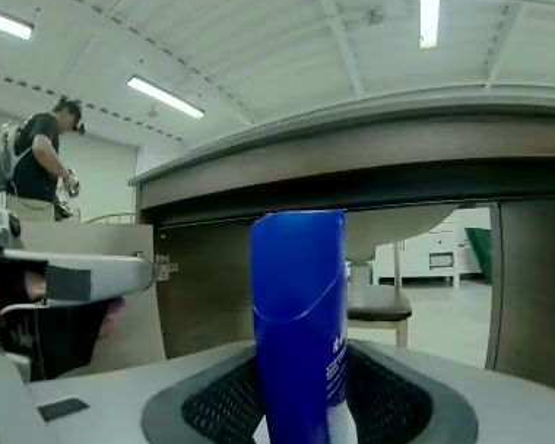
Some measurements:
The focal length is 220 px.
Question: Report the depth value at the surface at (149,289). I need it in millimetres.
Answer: 352 millimetres.

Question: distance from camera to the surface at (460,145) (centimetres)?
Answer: Its depth is about 16.1 centimetres.

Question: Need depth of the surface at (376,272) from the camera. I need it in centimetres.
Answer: 227.5 centimetres, roughly.

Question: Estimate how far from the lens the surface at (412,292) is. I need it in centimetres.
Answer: I'd estimate 189.3 centimetres.

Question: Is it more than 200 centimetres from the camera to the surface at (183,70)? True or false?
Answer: True

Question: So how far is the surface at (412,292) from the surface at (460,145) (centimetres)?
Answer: Roughly 224.4 centimetres.

